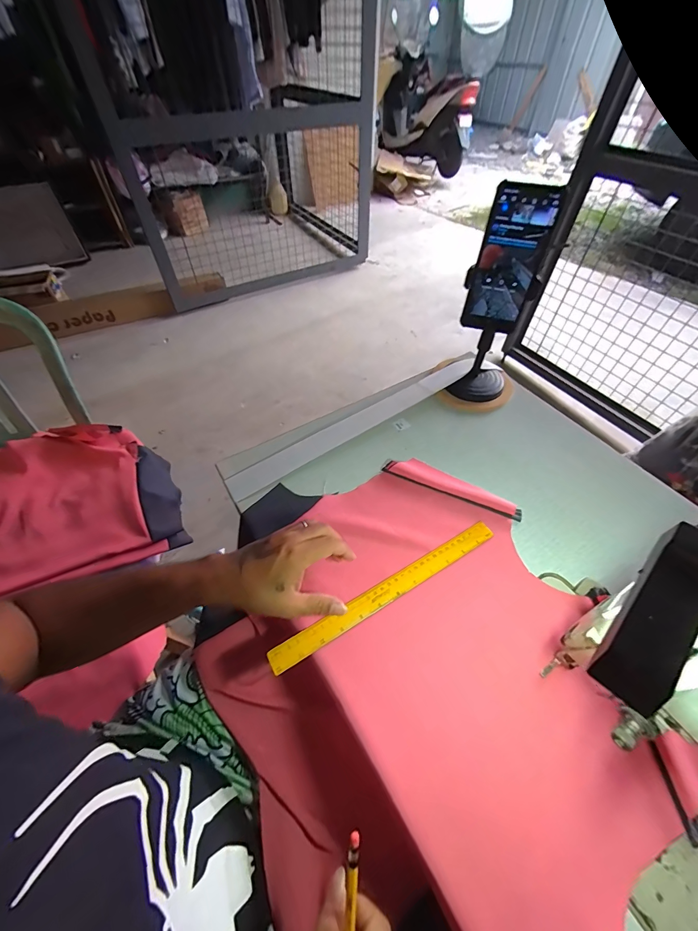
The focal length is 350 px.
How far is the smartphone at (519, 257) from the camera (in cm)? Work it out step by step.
Edges: (533, 183), (482, 330)
True span across the line of sight ≈ 20.7 cm
Apparent span = √((533 − 482)² + (330 − 183)²) = 156 px
Distance from the camera = focal length × true span ÷ apparent span = 350 × 20.7 ÷ 156 = 46.4 cm
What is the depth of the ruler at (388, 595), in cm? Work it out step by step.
Edges: (269, 667), (488, 527)
True span across the line of sight ≈ 30.7 cm
Apparent span = √((488 − 269)² + (667 − 527)²) = 260 px
Distance from the camera = focal length × true span ÷ apparent span = 350 × 30.7 ÷ 260 = 41.3 cm
